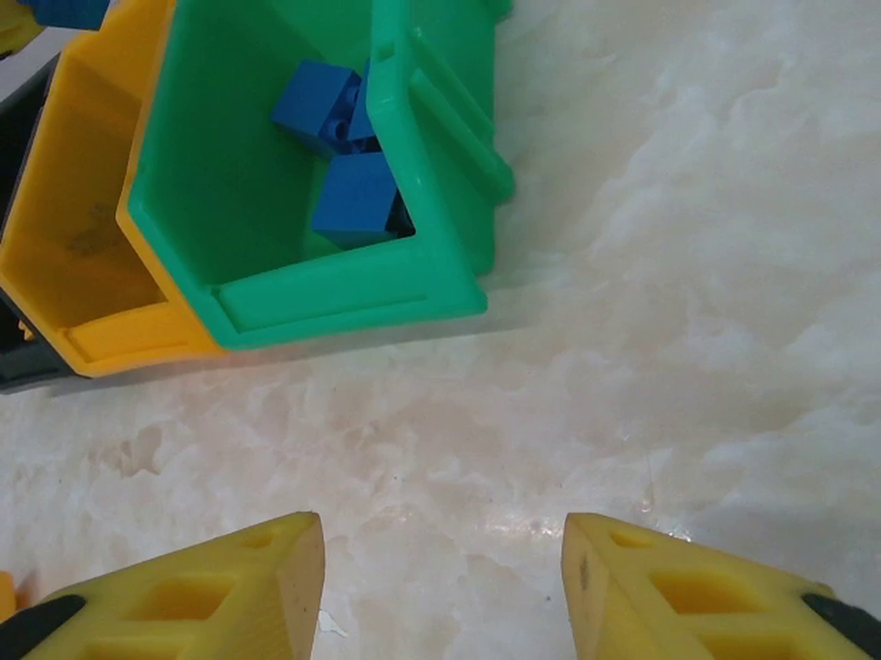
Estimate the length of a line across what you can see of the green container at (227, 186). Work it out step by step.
Actual size: about 13.6 cm
Edges: (138, 174), (511, 174)
Size in pixels = 511 - 138 = 373 px
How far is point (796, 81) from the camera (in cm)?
15.9
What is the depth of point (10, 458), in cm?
38.2
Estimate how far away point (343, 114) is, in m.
0.23
